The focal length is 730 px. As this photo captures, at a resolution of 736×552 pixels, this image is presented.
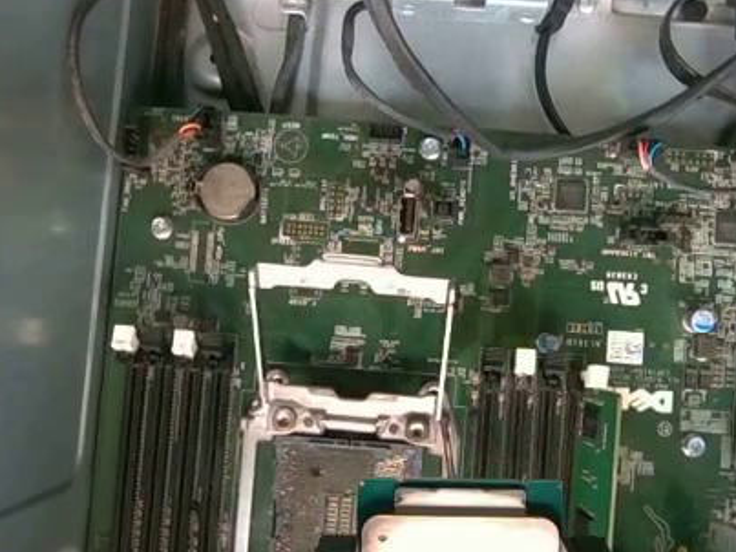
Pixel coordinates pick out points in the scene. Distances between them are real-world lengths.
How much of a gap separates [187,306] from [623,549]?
0.578ft

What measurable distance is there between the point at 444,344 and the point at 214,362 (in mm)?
79

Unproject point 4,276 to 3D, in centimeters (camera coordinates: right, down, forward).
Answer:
(-10.0, 0.0, 20.6)

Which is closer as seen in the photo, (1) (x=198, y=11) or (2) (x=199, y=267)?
(2) (x=199, y=267)

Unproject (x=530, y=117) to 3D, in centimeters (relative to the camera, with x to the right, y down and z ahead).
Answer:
(6.2, -6.0, 27.2)

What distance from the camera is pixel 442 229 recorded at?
0.26 meters

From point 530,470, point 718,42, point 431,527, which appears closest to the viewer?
point 431,527

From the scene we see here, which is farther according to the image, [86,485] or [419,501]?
[86,485]

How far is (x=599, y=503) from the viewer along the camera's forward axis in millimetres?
221

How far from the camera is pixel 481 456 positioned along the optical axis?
9.77 inches

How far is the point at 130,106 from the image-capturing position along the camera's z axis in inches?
10.63

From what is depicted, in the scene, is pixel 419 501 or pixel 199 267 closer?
pixel 419 501

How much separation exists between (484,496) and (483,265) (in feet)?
0.38

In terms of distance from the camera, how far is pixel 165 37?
28.5 cm

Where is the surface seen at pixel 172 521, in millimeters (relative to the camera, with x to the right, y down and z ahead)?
(-68, 86, 256)

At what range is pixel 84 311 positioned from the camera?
0.833ft

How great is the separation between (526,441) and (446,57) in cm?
14.6

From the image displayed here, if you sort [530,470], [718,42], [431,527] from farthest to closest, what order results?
[718,42] > [530,470] > [431,527]

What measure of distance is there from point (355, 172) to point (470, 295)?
0.198 feet

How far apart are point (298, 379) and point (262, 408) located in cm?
1.6

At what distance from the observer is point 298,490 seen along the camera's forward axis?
253 mm

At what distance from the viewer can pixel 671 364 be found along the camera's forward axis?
0.25m

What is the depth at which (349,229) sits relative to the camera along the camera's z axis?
261 millimetres
